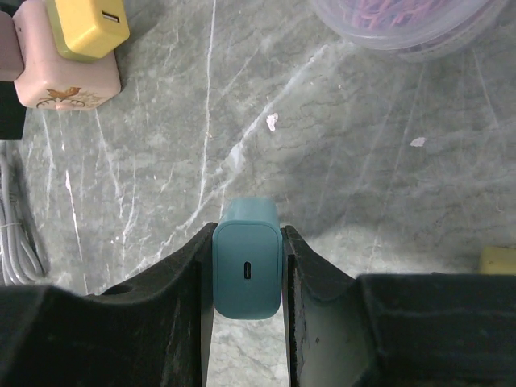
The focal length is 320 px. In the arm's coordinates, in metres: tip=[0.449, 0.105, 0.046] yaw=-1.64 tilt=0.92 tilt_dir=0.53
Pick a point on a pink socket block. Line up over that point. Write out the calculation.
Pink socket block: pixel (52, 82)
Where the gripper would land: (295, 213)
Error right in the picture ≈ -0.156 m
Error up in the picture ≈ 0.077 m
Picture right, in the arm's axes = (cos(yaw), sin(yaw)) = (cos(-1.64), sin(-1.64)) = (-0.069, -0.998)
Picture up, in the arm's axes = (-sin(yaw), cos(yaw)) = (0.998, -0.069)
Move = error right × picture right + error up × picture up = -0.156 × (-0.069, -0.998) + 0.077 × (0.998, -0.069) = (0.088, 0.150) m
Goal = tip + move = (0.449, 0.105) + (0.088, 0.150) = (0.537, 0.255) m
Length of the move = √(0.088² + 0.150²) = 0.174 m
Lined up before moving (within 0.02 m)? 0.174 ≥ 0.02, so no
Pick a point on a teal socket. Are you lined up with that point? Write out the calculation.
Teal socket: pixel (247, 239)
Where the gripper would land: (295, 213)
Error right in the picture ≈ 0.014 m (measured in the arm's xy plane; from this camera angle, the point appears left of the landing spot)
Error up in the picture ≈ 0.003 m
Picture right, in the arm's axes = (cos(yaw), sin(yaw)) = (cos(-1.64), sin(-1.64)) = (-0.069, -0.998)
Picture up, in the arm's axes = (-sin(yaw), cos(yaw)) = (0.998, -0.069)
Move = error right × picture right + error up × picture up = 0.014 × (-0.069, -0.998) + 0.003 × (0.998, -0.069) = (0.002, -0.014) m
Goal = tip + move = (0.449, 0.105) + (0.002, -0.014) = (0.451, 0.091) m
Length of the move = √(0.002² + (-0.014)²) = 0.014 m
Lined up (within 0.02 m)? 0.014 < 0.02, so yes
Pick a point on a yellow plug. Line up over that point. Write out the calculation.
Yellow plug: pixel (90, 28)
Where the gripper would land: (295, 213)
Error right in the picture ≈ -0.116 m
Error up in the picture ≈ 0.106 m
Picture right, in the arm's axes = (cos(yaw), sin(yaw)) = (cos(-1.64), sin(-1.64)) = (-0.069, -0.998)
Picture up, in the arm's axes = (-sin(yaw), cos(yaw)) = (0.998, -0.069)
Move = error right × picture right + error up × picture up = -0.116 × (-0.069, -0.998) + 0.106 × (0.998, -0.069) = (0.114, 0.108) m
Goal = tip + move = (0.449, 0.105) + (0.114, 0.108) = (0.563, 0.213) m
Length of the move = √(0.114² + 0.108²) = 0.157 m
Lined up before moving (within 0.02 m)? 0.157 ≥ 0.02, so no
